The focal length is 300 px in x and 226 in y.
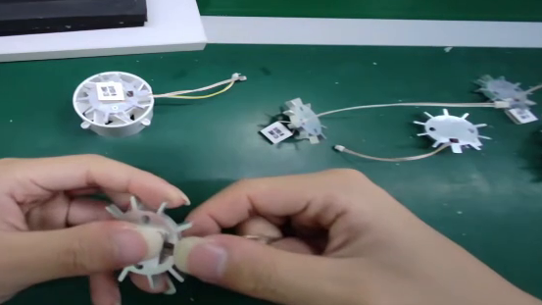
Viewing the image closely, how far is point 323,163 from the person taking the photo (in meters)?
0.249

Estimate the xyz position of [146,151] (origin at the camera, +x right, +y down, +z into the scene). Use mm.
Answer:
(-82, 2, 199)

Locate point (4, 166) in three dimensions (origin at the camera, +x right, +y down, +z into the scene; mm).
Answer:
(-104, 11, 100)

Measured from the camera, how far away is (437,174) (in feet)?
0.916

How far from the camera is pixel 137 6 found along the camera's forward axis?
0.178 m

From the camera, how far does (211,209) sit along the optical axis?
0.428 ft

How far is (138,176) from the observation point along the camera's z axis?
0.382 ft

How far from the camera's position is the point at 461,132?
0.280 meters

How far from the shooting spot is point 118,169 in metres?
0.115

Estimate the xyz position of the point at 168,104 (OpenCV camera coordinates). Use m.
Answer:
(-0.072, -0.043, 0.211)

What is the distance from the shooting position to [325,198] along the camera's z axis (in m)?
0.131

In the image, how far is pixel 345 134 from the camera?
26.2 cm
